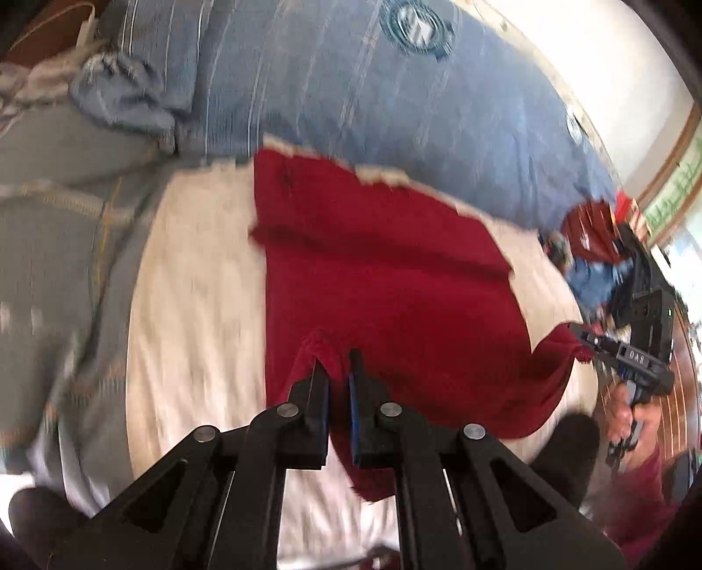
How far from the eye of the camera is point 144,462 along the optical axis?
0.121m

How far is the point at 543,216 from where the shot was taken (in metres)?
0.602

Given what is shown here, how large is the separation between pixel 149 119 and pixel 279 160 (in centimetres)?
20.7

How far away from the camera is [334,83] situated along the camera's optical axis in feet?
1.104

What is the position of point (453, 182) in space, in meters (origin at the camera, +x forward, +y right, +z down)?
(0.495, 0.239, -0.217)

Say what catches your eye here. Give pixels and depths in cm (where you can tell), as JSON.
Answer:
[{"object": "crumpled blue cloth", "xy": [128, 96]}, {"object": "cream towel", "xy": [196, 307], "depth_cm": 19.8}, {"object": "blue patterned bedspread", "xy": [342, 96], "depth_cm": 35.2}, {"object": "dark red cloth", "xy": [386, 272], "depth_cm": 27.6}]

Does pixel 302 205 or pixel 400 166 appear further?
pixel 400 166

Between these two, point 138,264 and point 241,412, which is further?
point 138,264

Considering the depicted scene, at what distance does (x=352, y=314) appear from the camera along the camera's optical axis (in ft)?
0.738

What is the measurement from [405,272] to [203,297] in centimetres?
20.6

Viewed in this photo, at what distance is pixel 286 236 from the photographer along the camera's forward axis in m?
0.250

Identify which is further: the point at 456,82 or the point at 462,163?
the point at 462,163

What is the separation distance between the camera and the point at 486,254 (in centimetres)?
37.6

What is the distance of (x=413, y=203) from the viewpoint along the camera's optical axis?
387mm

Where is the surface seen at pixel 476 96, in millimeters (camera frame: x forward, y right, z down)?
(386, 275, -381)

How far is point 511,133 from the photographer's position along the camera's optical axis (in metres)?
0.437

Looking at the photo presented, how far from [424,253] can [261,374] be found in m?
0.228

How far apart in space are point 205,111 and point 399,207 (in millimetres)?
331
